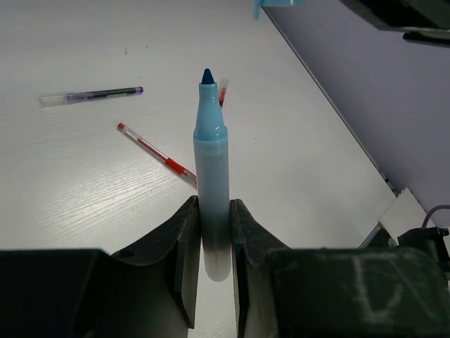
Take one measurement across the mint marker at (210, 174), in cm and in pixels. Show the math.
True size ≈ 1.3 cm
Edges: (196, 175), (227, 174)
Size in the image = √((227 - 196)² + (175 - 174)²) = 31 px
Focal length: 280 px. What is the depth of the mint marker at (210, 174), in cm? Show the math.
Distance = focal length × true size / size in the image = 280 × 1.3 / 31 = 11.7 cm
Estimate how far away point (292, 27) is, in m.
0.781
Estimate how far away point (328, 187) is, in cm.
56.0
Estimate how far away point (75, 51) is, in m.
0.410
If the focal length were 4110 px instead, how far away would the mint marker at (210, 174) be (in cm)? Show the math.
Distance = focal length × true size / size in the image = 4110 × 1.3 / 31 = 172.4 cm
